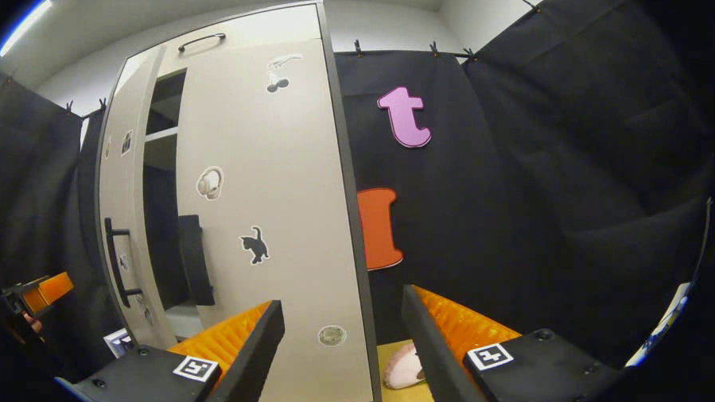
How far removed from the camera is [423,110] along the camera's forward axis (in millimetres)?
971

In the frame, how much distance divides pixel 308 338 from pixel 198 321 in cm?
30.5

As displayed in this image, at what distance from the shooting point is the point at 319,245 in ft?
1.196

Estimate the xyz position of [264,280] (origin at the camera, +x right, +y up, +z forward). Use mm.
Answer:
(-138, -139, 350)

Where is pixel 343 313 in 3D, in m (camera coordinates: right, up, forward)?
(-0.019, -0.199, 0.361)

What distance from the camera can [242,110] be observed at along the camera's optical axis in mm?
371

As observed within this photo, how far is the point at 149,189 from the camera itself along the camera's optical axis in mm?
508

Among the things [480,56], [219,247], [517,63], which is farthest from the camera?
[480,56]

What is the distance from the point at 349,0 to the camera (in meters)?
1.549

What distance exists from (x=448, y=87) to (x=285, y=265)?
1.076 m

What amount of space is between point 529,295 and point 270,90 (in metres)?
1.184

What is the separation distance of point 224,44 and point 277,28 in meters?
0.120

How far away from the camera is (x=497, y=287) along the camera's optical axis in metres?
0.885

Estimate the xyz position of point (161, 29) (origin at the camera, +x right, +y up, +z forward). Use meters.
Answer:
(-1.636, 1.665, 1.178)

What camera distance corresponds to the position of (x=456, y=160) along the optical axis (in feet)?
3.102

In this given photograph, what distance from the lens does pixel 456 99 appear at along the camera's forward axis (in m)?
0.980

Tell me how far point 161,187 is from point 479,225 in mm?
1097

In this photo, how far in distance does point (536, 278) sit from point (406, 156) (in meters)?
0.787

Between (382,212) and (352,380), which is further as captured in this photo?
(382,212)

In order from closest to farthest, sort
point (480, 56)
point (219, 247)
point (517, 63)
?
point (219, 247) < point (517, 63) < point (480, 56)

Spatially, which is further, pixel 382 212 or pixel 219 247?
pixel 382 212

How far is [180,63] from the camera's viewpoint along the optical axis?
375mm
